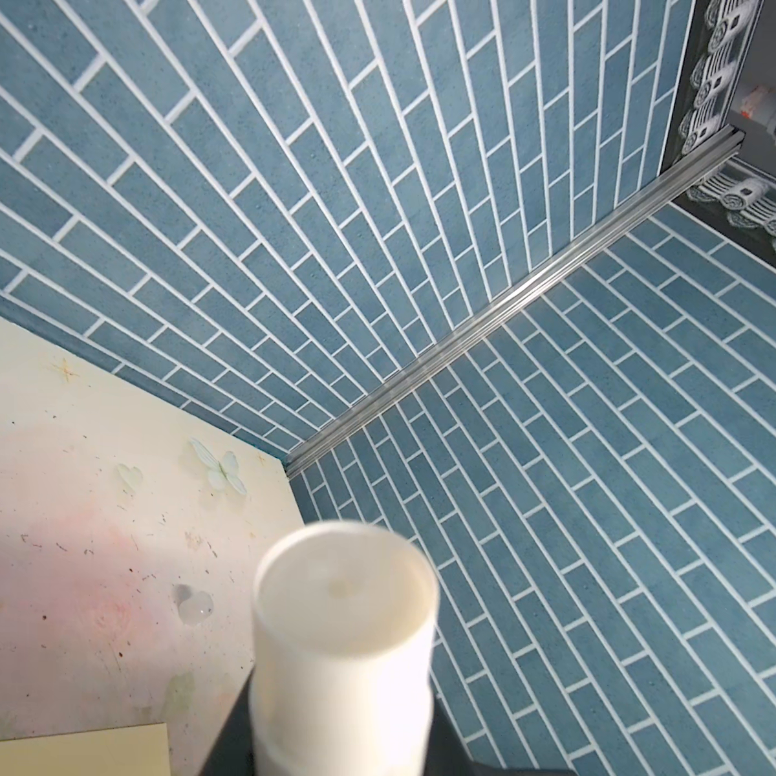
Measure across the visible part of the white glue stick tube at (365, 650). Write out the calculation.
True size ~ 2.2 cm
Opposite edges: (255, 646), (430, 653)
Size in the image = sqrt((430 - 255)**2 + (653 - 646)**2) = 175 px
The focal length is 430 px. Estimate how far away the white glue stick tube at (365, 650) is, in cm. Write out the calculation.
Depth = focal length * true size / size in the image = 430 * 2.2 / 175 = 5.4 cm
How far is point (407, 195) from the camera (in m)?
0.573
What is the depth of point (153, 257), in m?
0.505
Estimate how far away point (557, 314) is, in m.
0.767
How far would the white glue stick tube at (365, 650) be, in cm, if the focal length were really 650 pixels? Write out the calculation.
Depth = focal length * true size / size in the image = 650 * 2.2 / 175 = 8.2 cm
